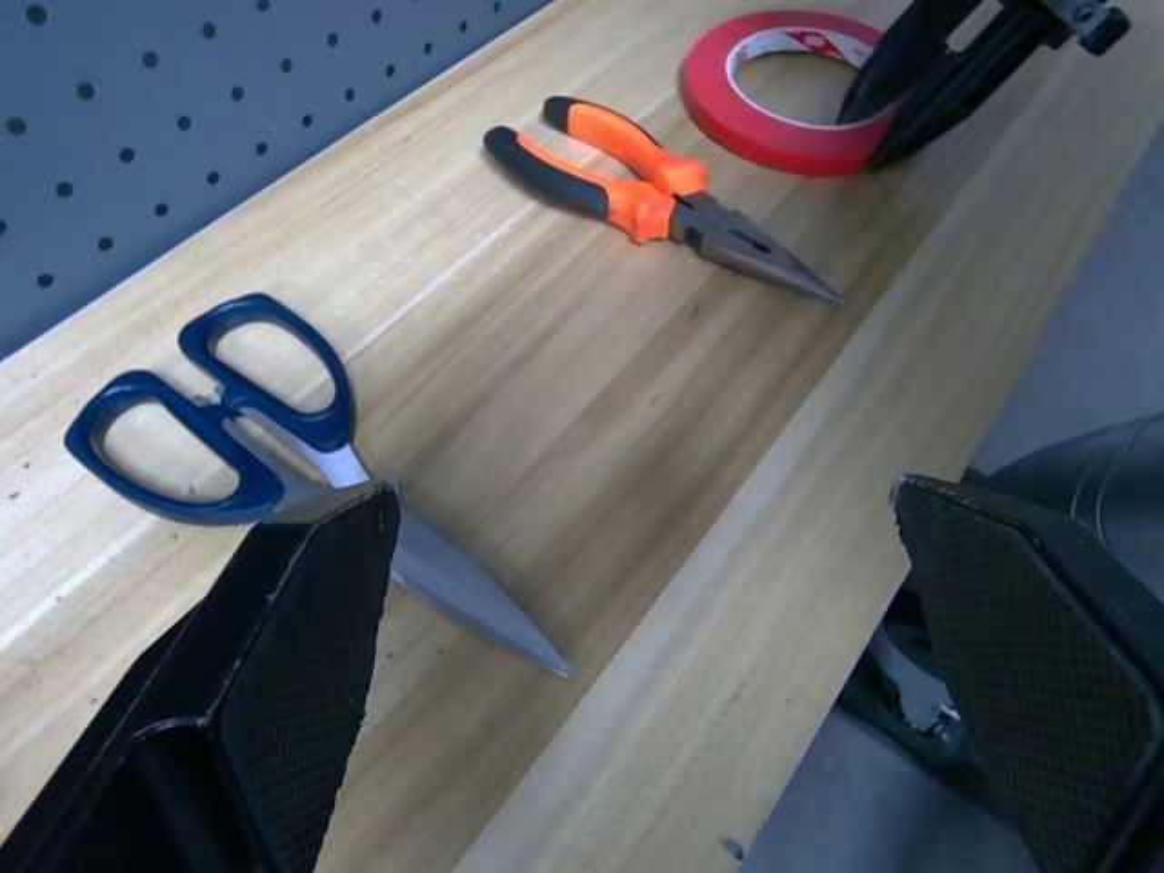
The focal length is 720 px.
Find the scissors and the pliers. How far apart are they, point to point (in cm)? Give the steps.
Scissors: pixel (430, 564), depth ≈ 20.4 cm
Pliers: pixel (668, 204), depth ≈ 27.6 cm
Gap across the image ≈ 14.8 cm
Depth gap = 27.6 − 20.4 = 7.2 cm
Distance = √(gap across the image² + depth gap²) = √(14.8² + 7.2²) = 16.5 cm
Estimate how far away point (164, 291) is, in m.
0.273
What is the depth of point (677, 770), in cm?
17.9
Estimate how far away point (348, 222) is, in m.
0.293
